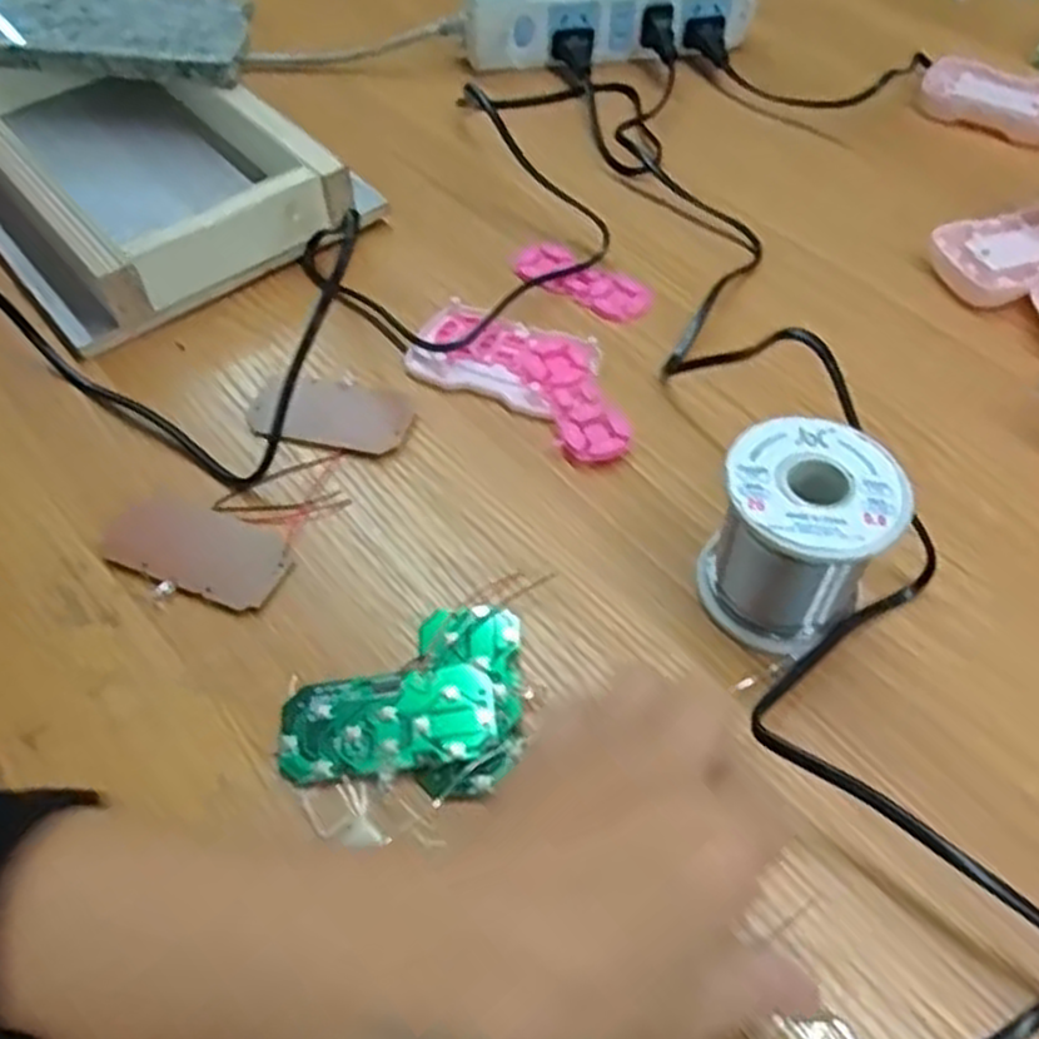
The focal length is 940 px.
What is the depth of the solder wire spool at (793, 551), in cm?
34.8
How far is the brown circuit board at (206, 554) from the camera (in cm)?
37.9
